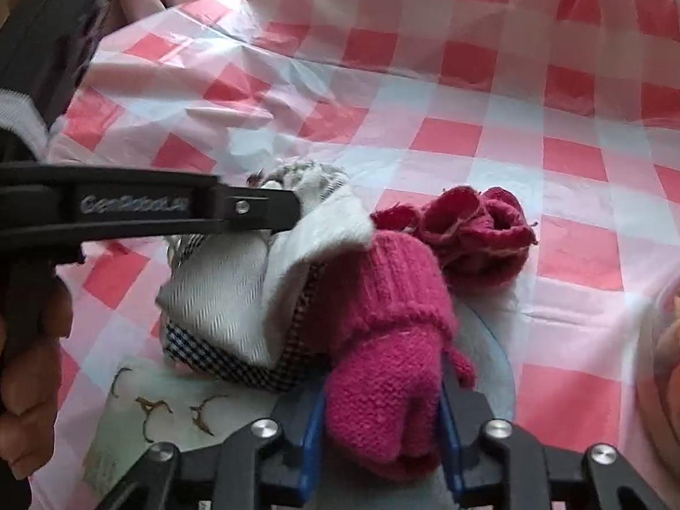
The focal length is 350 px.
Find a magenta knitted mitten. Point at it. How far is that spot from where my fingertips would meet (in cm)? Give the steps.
Where the fingertips would meet: pixel (384, 372), depth ≈ 12.9 cm
Magenta knitted mitten: pixel (382, 317), depth ≈ 9.9 cm
Ahead = object depth - fingertip depth = 9.9 - 12.9 = -3.0 cm
Right of the fingertips ≈ -0.1 cm
Down from the fingertips ≈ -2.5 cm
Straight-line distance = √(ahead² + right² + down²) = √((-3.0)² + (-0.1)² + (-2.5)²) = 3.9 cm
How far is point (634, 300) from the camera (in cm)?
16.2
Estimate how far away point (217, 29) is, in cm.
30.7
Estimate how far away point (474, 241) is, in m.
0.14
